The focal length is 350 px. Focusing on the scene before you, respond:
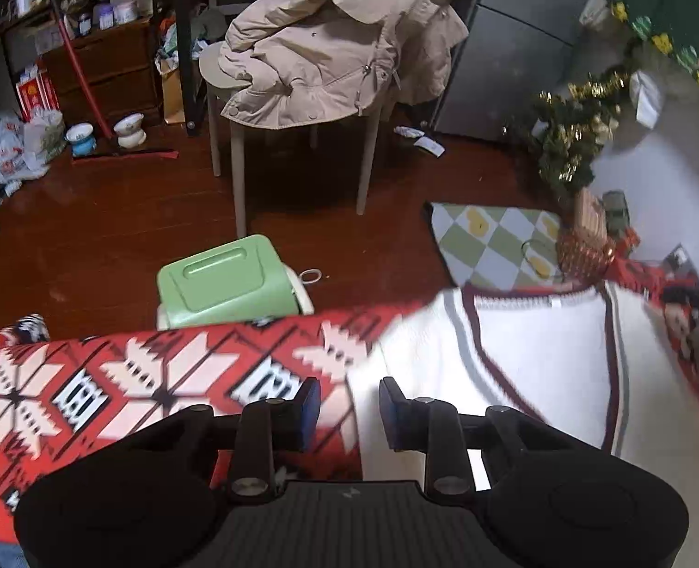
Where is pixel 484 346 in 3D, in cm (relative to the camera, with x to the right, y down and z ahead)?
(8.9, 4.1, 21.5)

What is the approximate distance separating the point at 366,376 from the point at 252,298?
0.272m

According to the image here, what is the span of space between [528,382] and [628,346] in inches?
5.26

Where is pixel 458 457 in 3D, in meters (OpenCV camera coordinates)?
(0.025, 0.039, 0.068)

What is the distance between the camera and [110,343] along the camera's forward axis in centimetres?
18.7

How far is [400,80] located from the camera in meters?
0.744

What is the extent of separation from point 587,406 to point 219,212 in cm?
96.1

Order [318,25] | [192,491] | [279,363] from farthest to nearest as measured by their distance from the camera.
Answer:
[318,25] > [279,363] > [192,491]

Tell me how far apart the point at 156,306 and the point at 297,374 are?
71.7 centimetres

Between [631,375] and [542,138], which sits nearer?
[631,375]

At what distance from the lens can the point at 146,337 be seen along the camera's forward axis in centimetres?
19.5

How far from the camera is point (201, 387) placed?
180mm

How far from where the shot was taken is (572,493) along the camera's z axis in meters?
0.047

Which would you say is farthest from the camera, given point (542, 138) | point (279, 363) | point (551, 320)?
point (542, 138)

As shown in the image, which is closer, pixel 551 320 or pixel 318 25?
pixel 551 320

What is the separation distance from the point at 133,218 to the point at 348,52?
0.778 meters

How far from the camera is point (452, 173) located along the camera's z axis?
1153 millimetres

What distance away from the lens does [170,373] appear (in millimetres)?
182

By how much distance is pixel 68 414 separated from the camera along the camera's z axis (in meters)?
0.152

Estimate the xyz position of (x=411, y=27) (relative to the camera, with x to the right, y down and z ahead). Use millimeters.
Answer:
(127, -539, 567)

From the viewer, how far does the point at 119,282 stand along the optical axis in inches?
30.39

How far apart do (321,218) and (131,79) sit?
3.129 feet

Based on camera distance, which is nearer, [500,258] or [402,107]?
[500,258]
